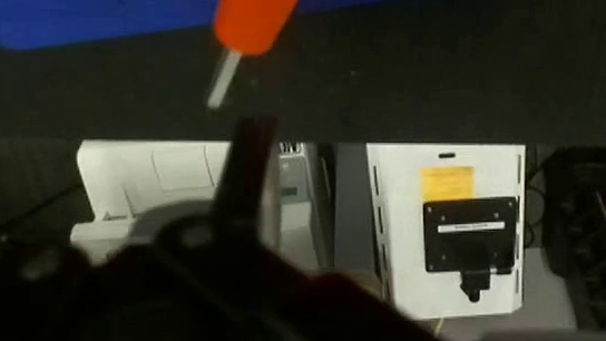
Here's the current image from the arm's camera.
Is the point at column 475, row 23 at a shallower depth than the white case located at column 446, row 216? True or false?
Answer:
true
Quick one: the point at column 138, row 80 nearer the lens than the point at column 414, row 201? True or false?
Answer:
true
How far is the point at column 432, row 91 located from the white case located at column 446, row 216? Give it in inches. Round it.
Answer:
30 inches
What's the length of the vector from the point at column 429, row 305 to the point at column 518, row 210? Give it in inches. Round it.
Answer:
8 inches
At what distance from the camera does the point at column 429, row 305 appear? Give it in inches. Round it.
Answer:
49 inches
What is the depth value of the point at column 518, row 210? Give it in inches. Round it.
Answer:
45 inches
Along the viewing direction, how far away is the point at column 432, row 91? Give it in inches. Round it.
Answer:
16 inches
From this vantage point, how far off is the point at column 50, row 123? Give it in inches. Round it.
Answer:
17 inches
